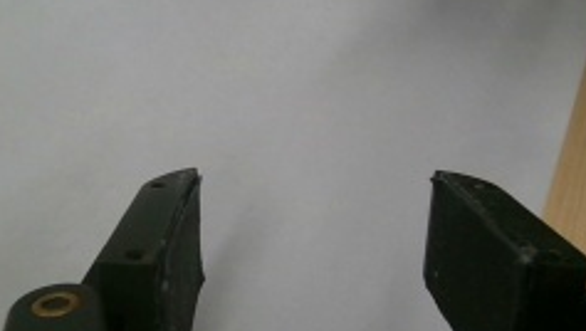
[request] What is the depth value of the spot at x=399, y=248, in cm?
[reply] 17.1
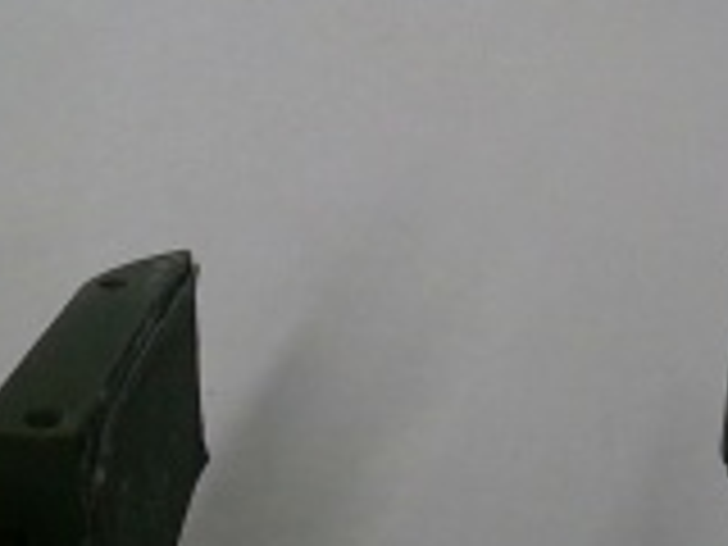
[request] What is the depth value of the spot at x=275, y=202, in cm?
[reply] 15.9
